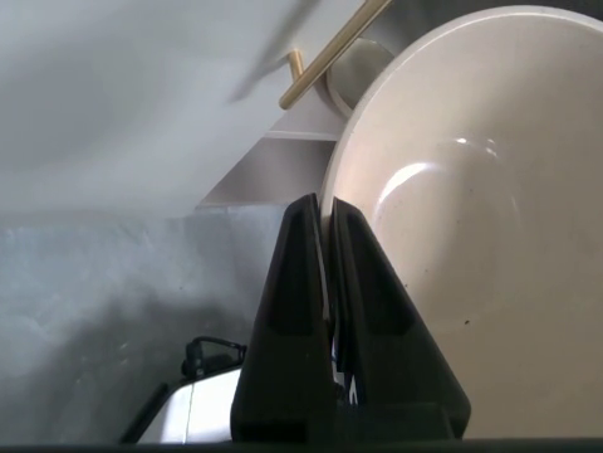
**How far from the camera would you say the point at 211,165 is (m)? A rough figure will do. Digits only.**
0.49

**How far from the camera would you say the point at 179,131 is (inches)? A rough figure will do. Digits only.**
15

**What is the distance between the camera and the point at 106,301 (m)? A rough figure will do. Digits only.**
0.71

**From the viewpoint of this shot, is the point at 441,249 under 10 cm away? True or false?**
false

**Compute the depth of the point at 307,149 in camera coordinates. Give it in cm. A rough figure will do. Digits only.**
84

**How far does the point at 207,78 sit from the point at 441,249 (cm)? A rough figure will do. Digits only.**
21

